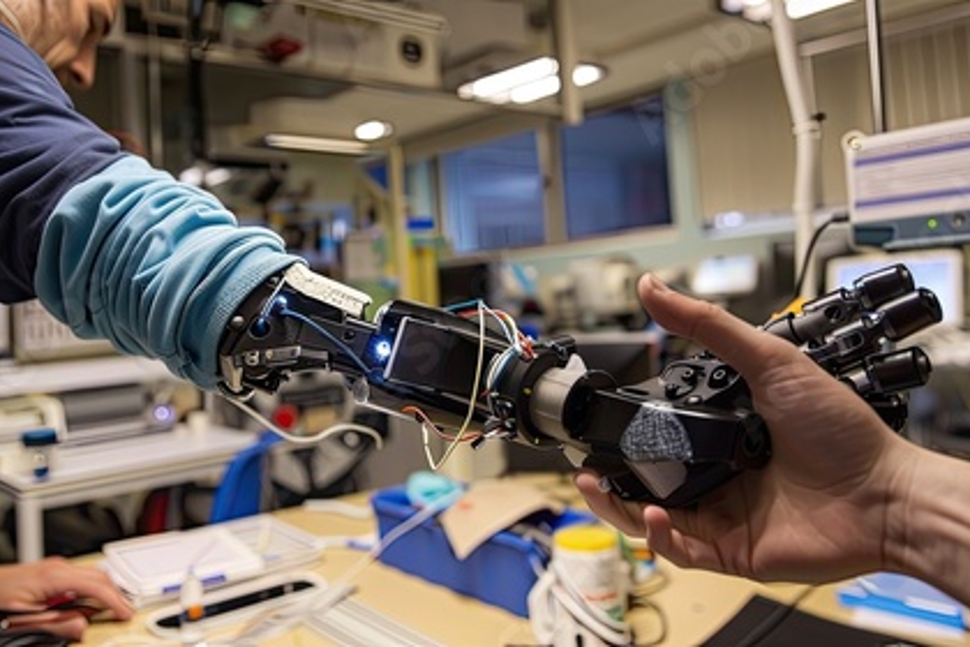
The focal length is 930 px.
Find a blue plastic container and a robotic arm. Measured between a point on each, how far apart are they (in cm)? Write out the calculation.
Blue plastic container: at (481, 567), depth ≈ 115.1 cm
Robotic arm: at (560, 391), depth ≈ 61.5 cm
Difference in the image plane ≈ 25.6 cm
Depth difference = 115.1 − 61.5 = 53.6 cm
Straight-line distance = √(difference in the image plane² + depth difference²) = √(25.6² + 53.6²) = 59.4 cm
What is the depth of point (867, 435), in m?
0.622
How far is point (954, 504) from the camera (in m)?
0.629
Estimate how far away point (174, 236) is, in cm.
57.9
